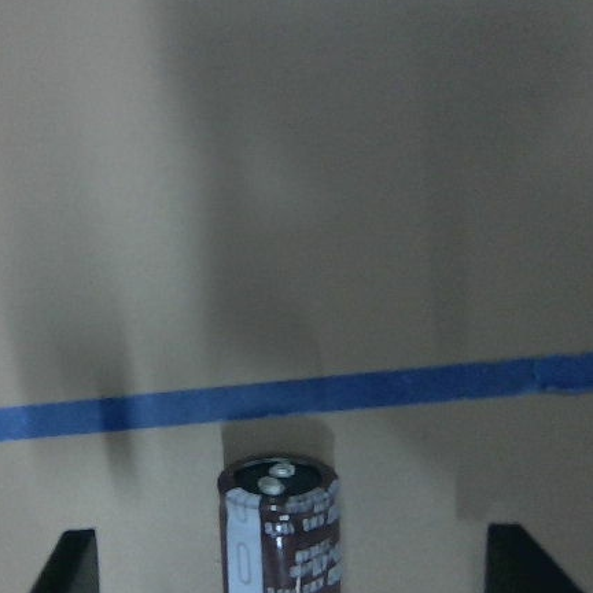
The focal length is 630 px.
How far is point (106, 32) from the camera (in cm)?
16.0
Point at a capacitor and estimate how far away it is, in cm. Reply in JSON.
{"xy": [280, 508], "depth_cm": 14.5}
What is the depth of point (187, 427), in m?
0.175
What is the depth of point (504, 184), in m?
0.154
